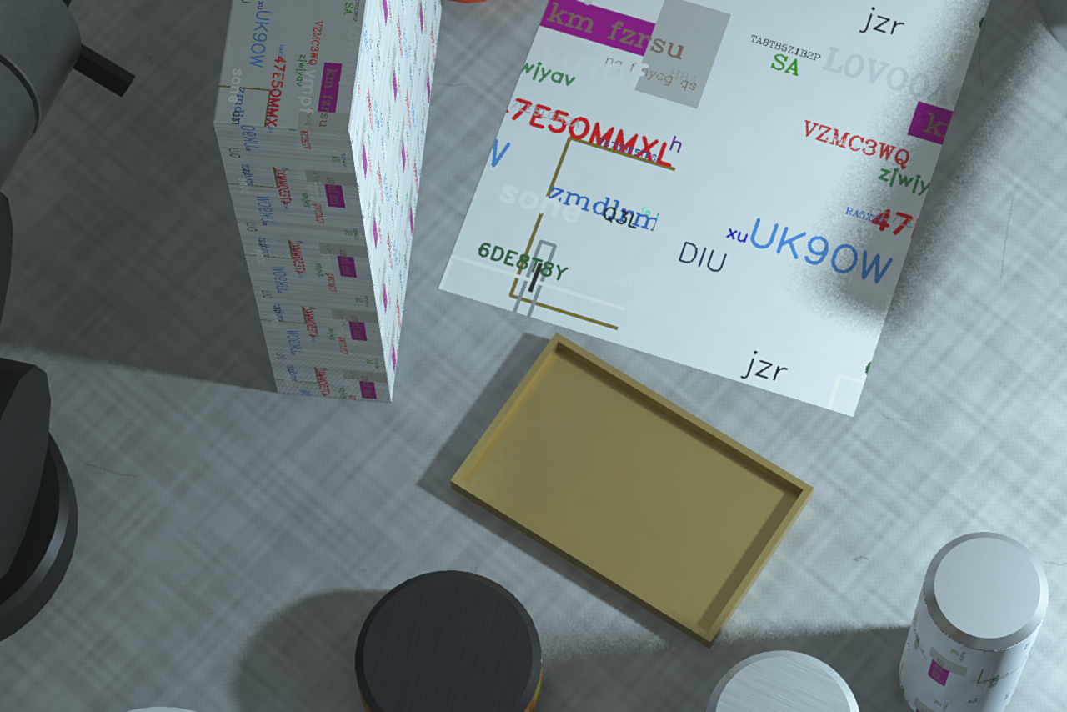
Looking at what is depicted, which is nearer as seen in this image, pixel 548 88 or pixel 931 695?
pixel 931 695

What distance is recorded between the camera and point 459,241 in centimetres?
162.6

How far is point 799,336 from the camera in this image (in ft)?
5.262

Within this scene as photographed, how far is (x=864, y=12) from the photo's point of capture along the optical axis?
1670 millimetres

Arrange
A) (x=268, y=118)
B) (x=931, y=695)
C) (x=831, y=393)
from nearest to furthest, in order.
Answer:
1. (x=268, y=118)
2. (x=931, y=695)
3. (x=831, y=393)

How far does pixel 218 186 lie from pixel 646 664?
32.2cm

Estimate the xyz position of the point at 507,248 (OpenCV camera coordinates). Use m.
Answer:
(-0.013, -0.052, 1.624)

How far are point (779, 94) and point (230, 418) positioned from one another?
1.040 feet

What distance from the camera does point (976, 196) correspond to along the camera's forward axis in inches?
64.20

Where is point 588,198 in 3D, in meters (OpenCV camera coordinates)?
(0.027, -0.078, 1.634)

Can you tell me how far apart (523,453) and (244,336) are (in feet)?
0.487

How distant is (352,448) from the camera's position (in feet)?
5.204

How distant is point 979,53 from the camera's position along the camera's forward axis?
5.448ft

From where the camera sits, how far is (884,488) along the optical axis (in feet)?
5.164

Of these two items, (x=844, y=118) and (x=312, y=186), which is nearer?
(x=312, y=186)

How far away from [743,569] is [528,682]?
4.84 inches

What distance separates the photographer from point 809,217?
162.8cm
